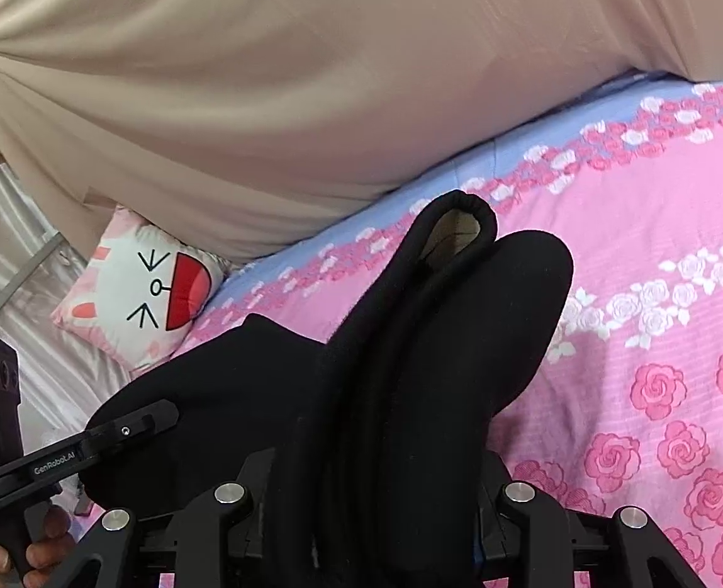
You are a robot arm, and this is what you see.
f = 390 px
The camera depth at pixel (74, 412) is 30.4 inches.
Out of pixel (88, 281) and pixel (549, 530), the one further from the camera is pixel (88, 281).
Pixel (330, 541) and pixel (183, 216) sit about 34.1 inches from each other.
The distance from the camera to pixel (183, 216) is 31.7 inches.
The depth of pixel (84, 445) is 6.4 inches.
Between pixel (185, 278) and pixel (330, 541), the more distant from the lens is pixel (185, 278).
Taking depth into account, pixel (88, 281) and pixel (549, 530) are 40.6 inches apart.
The vector from pixel (84, 445) to pixel (185, 278) has a length of 30.5 inches.
